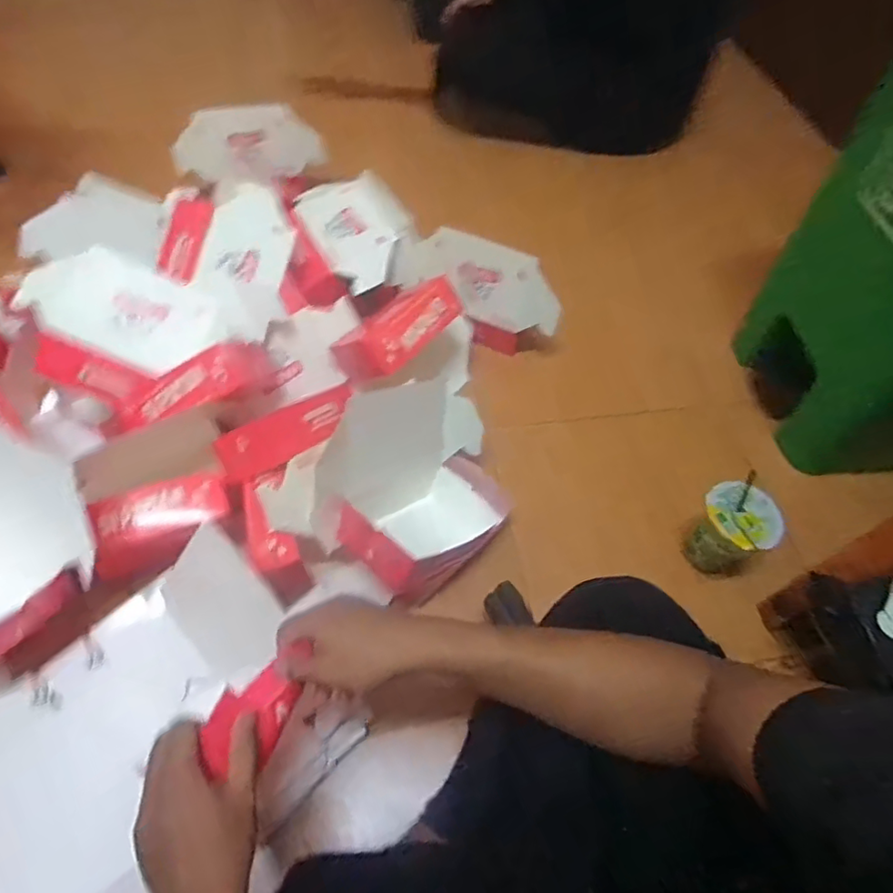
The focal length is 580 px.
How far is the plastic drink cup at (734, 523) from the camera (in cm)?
73.8
